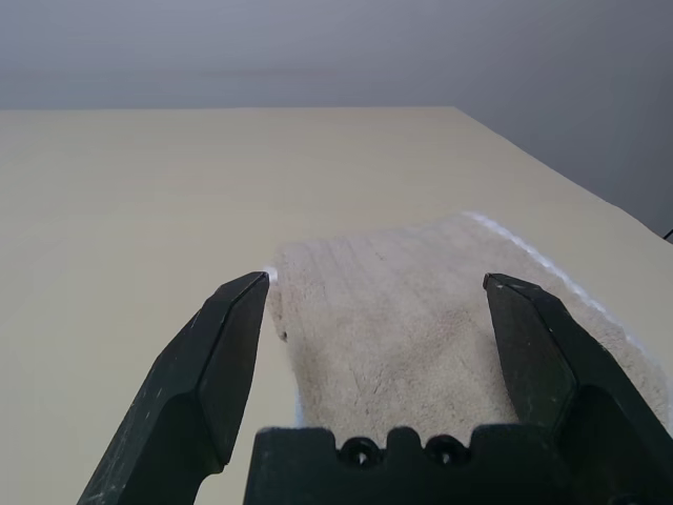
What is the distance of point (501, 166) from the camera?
0.627 m

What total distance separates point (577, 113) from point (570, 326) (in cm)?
116.6

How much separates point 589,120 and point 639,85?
0.446ft

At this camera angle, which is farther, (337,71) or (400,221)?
(337,71)

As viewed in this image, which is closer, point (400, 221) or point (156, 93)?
point (400, 221)

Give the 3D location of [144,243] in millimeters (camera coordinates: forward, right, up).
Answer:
(398, -178, 9)

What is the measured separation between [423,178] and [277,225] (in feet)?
0.794

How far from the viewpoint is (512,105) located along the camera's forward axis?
0.993 meters

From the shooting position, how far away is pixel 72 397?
231 millimetres

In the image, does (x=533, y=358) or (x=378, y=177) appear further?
(x=378, y=177)

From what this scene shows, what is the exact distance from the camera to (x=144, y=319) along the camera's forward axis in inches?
11.59

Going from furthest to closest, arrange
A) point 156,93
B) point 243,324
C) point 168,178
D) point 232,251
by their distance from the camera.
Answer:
point 156,93 → point 168,178 → point 232,251 → point 243,324

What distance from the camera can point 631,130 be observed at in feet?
3.588

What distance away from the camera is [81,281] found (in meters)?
0.339

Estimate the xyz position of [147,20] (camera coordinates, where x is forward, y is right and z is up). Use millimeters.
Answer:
(760, -337, 431)

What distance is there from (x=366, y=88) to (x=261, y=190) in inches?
19.81

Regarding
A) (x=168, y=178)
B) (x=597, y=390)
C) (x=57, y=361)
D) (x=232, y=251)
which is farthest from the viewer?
(x=168, y=178)

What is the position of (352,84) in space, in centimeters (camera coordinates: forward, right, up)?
(89.9, 4.9, 36.6)

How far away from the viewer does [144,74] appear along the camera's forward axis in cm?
81.2

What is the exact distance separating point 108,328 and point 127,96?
2.313 feet

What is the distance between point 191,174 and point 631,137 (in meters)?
1.152

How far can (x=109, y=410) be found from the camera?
0.733ft

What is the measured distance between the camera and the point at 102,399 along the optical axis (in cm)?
23.1
